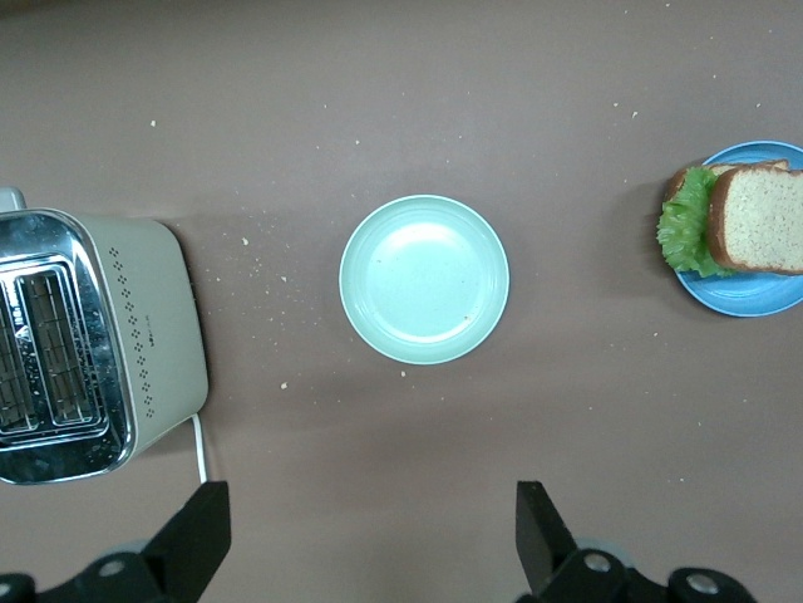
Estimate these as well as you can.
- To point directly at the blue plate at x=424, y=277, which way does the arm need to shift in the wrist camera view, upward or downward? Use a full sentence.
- In the gripper's camera frame, the direction toward the blue plate at x=424, y=277 is up.
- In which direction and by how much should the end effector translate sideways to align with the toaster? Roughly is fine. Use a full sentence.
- Compared with the fingertips, the toaster sits off to the side by 258 millimetres to the left.
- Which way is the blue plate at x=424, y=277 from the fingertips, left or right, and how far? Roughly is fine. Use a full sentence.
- For the fingers to line up with the blue plate at x=424, y=277, the hand should shift 33 millimetres to the right.
